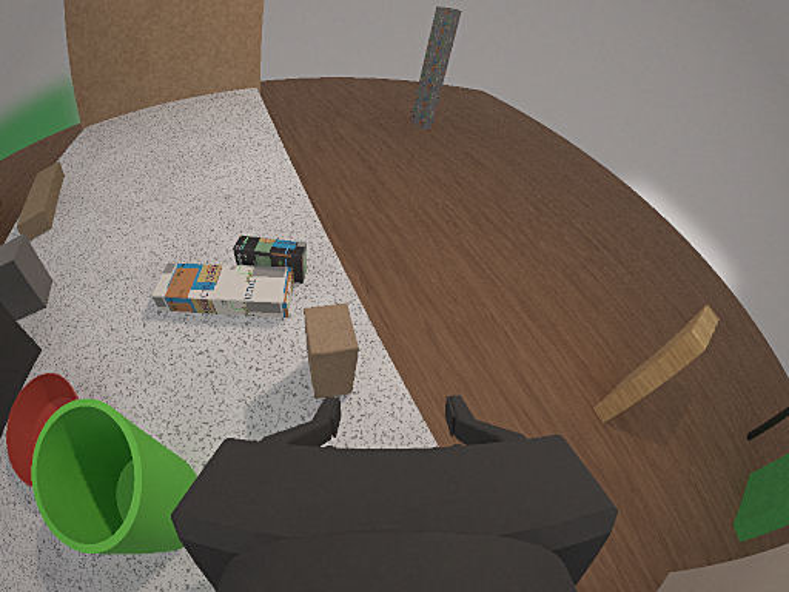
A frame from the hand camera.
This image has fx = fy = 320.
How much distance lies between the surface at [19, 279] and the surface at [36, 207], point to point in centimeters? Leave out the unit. 20.0
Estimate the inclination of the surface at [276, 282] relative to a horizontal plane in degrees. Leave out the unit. 0
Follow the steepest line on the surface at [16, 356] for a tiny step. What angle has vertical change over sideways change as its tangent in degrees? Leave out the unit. 90
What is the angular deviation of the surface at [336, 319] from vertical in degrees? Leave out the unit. 90
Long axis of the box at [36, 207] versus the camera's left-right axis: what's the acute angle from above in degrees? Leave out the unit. 49
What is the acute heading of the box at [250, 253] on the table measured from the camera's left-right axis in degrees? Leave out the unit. 1
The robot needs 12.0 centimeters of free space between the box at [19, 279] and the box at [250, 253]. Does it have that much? yes
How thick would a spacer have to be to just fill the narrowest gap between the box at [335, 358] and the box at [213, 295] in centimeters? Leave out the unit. 4.3
